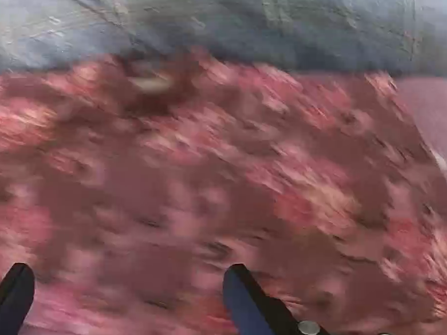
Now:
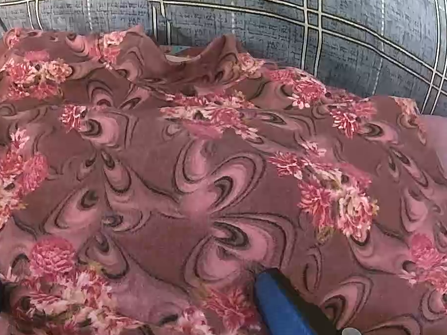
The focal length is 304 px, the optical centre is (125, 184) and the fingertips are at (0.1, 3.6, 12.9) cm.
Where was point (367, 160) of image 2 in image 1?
[342, 154]
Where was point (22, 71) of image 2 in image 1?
[10, 121]
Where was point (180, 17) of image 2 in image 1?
[150, 35]
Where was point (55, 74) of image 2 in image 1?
[40, 120]
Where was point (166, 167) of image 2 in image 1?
[152, 200]
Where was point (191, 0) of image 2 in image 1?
[156, 17]
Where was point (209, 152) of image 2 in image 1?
[189, 178]
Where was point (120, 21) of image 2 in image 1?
[93, 48]
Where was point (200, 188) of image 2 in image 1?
[184, 214]
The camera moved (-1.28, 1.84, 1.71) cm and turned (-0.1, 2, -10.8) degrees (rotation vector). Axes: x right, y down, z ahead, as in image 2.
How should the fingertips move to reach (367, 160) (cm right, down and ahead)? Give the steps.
Match in image 1: (342, 154)
Lens distortion: too large to triangulate
Estimated depth ≈ 12.9 cm
Right of the camera ≈ 13.5 cm
Down from the camera ≈ -1.4 cm
Offset = (right, down, depth) − fingertips = (13.5, -1.4, 12.9) − (0.1, 3.6, 12.9) = (13.4, -5.0, 0.0) cm
Is that point where the fingertips would close? no
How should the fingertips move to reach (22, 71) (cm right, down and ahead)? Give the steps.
Match in image 1: (10, 121)
Lens distortion: too large to triangulate
Estimated depth ≈ 22.3 cm
Right of the camera ≈ -8.3 cm
Down from the camera ≈ -9.2 cm
Offset = (right, down, depth) − fingertips = (-8.3, -9.2, 22.3) − (0.1, 3.6, 12.9) = (-8.4, -12.8, 9.4) cm
Is that point where the fingertips would close? no
